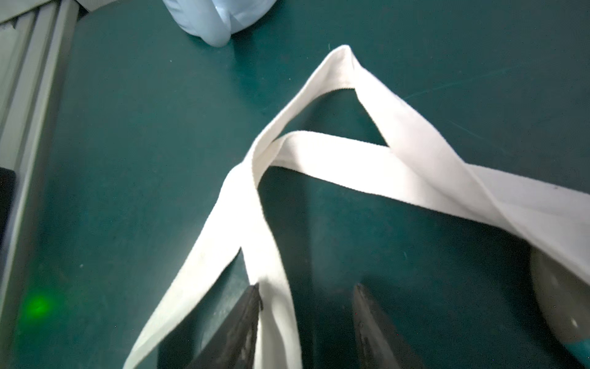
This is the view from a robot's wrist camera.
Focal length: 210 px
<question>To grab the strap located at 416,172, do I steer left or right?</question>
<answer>Horizontally, the strap located at 416,172 is offset from the gripper to the right.</answer>
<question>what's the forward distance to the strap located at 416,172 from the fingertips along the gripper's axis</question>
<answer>Projected onto the approach axis, the distance from the fingertips to the strap located at 416,172 comes to 4.1 cm.</answer>
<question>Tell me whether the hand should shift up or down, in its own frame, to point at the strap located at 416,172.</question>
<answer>In the gripper frame, pointing straight at the strap located at 416,172 requires the gripper to move up.</answer>
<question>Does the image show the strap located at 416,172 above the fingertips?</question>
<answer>Yes.</answer>
